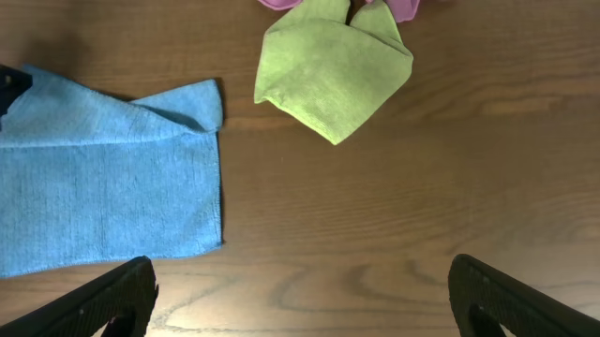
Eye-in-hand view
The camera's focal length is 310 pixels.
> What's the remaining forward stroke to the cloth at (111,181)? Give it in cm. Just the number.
26.5
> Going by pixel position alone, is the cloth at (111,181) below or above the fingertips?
above
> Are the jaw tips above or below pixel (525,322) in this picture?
above
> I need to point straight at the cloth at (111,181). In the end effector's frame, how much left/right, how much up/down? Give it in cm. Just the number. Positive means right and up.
(-23.6, -10.3)
